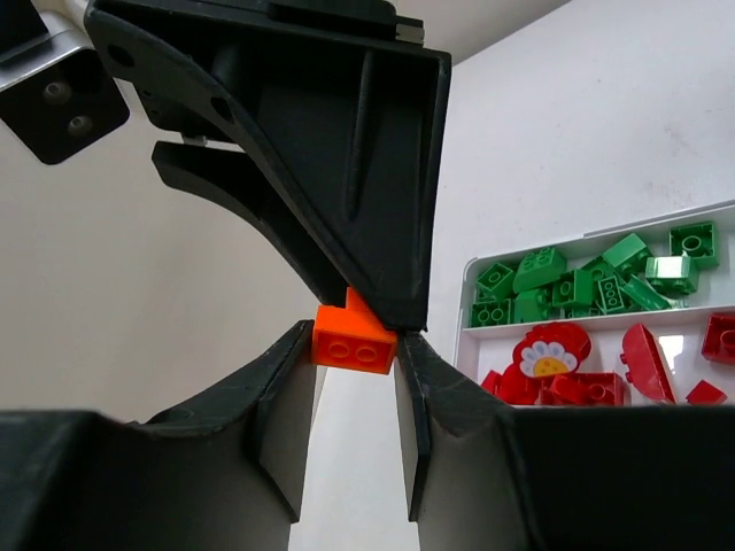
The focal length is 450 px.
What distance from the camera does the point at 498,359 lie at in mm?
474

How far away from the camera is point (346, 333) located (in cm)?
12.0

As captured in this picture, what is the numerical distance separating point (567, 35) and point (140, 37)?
2.168 ft

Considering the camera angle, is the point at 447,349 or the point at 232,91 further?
the point at 447,349

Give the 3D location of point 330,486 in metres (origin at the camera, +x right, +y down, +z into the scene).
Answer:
(-0.009, 0.043, 0.095)

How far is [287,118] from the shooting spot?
0.427ft

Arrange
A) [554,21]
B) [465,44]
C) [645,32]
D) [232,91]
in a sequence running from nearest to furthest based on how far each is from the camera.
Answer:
[232,91] < [645,32] < [554,21] < [465,44]

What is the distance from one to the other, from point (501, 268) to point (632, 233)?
0.429ft

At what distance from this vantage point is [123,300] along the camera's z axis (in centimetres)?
49.5

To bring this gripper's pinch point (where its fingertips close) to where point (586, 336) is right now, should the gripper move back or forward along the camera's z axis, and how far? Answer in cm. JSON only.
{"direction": "forward", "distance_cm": 24.7}

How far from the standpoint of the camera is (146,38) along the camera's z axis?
0.387ft

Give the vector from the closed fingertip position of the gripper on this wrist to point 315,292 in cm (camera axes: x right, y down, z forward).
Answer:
(-1.4, -1.3, 0.9)

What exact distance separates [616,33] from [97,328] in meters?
0.702

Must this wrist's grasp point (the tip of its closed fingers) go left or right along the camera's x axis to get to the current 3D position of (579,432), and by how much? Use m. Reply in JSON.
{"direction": "right", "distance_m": 0.021}

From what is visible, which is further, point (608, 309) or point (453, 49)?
point (453, 49)

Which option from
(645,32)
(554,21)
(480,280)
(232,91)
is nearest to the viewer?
(232,91)

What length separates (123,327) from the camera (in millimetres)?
492

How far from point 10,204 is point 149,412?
0.254m

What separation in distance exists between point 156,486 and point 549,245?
0.457 meters

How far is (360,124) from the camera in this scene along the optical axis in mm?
127

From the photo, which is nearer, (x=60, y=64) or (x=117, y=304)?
(x=60, y=64)

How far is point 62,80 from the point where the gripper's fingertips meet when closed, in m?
0.137

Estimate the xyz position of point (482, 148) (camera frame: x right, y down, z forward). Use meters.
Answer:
(0.160, -0.191, 0.641)

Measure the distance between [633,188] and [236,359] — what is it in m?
0.501

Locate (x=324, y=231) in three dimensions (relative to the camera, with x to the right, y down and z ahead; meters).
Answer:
(-0.013, -0.014, 0.122)

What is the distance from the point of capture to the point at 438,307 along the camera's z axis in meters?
0.578

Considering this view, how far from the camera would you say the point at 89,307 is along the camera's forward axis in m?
0.471
